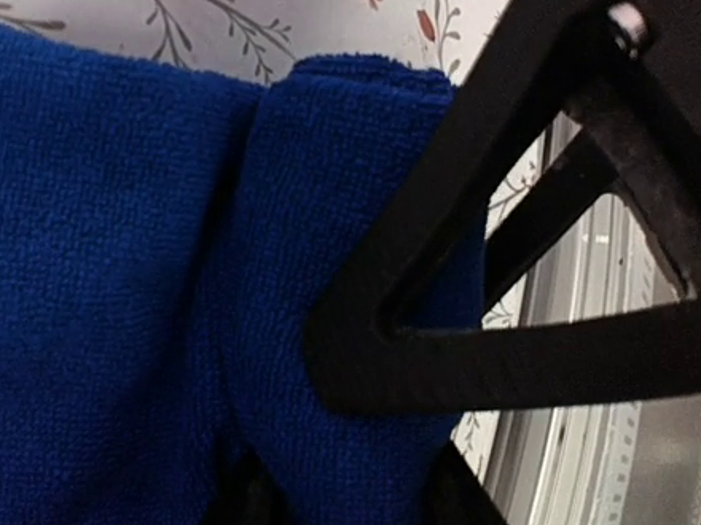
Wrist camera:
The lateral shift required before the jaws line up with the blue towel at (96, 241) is 3.7 centimeters to the left.
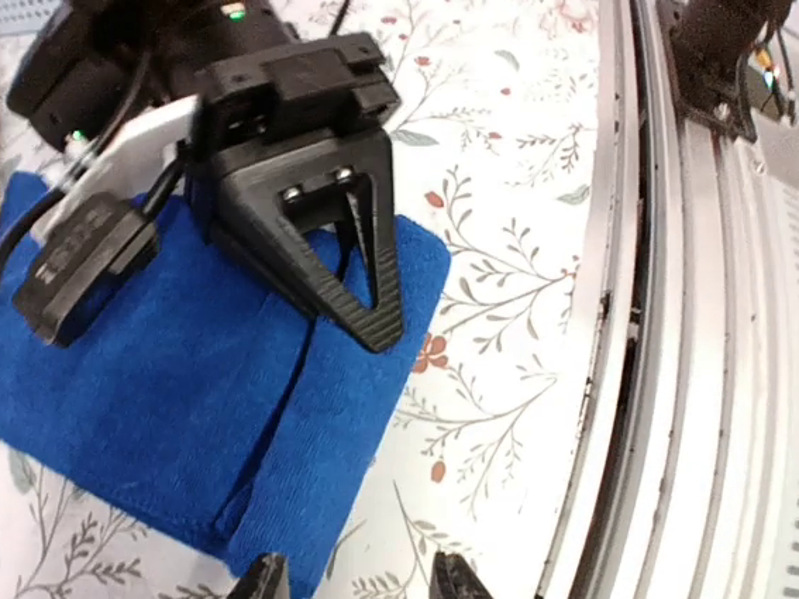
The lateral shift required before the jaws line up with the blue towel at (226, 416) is 5.1 centimeters to the left.
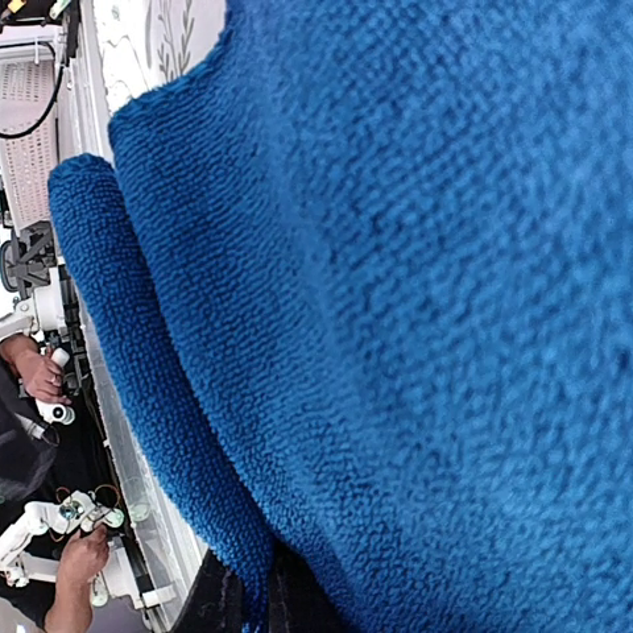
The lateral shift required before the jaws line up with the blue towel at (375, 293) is 1.4 centimeters to the right.
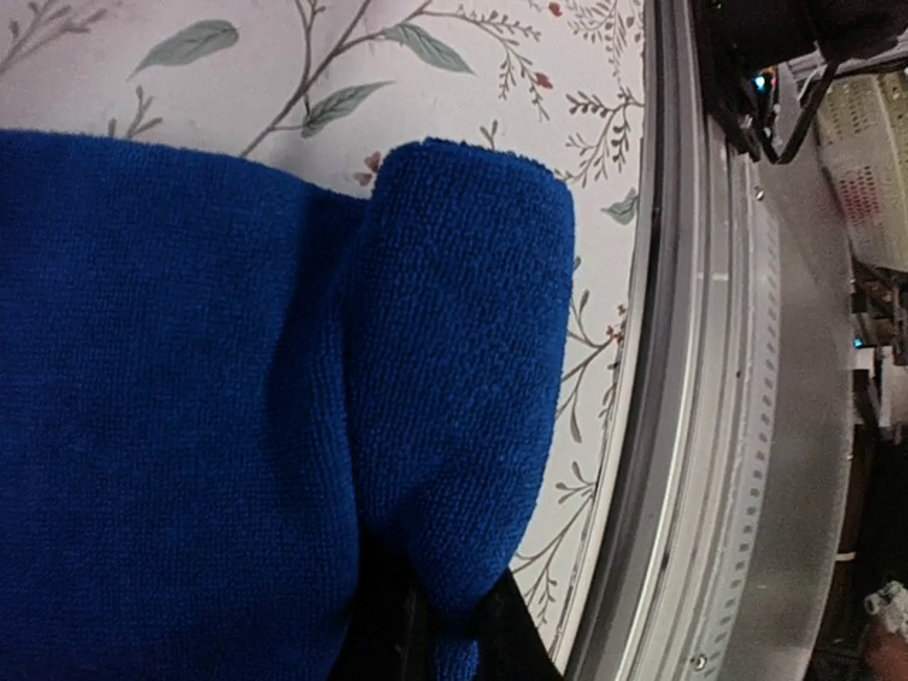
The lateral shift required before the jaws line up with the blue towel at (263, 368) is 3.3 centimeters to the left.
